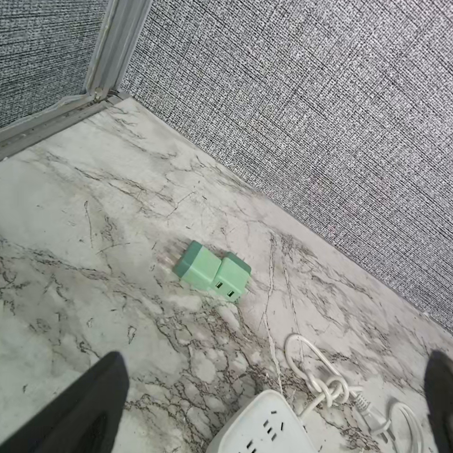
| gripper tip distance to the white power strip located at (x=264, y=432) | 9.1 inches |
